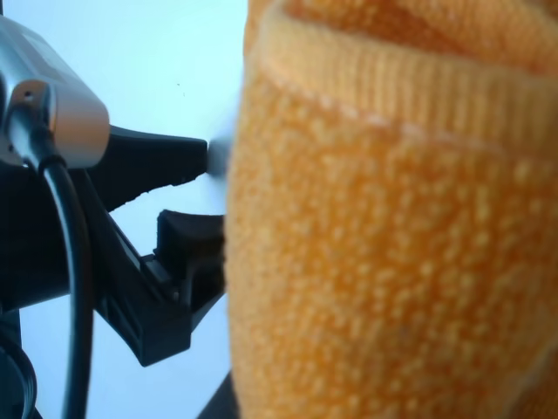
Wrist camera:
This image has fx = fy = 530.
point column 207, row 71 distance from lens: 11 inches
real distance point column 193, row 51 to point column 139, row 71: 2 inches
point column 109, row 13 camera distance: 13 inches
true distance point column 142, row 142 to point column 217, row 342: 5 inches
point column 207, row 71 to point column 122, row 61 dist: 4 inches
